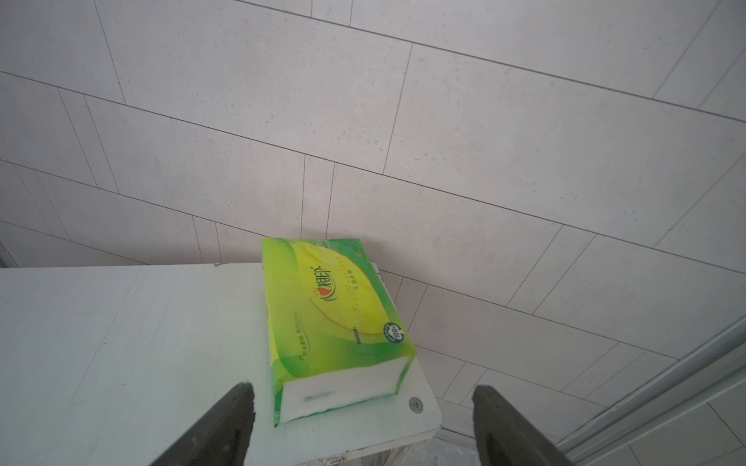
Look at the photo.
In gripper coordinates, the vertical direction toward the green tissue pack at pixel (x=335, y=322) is down.
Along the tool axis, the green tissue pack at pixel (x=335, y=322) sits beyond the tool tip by 80 mm.
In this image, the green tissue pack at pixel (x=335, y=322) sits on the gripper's left.
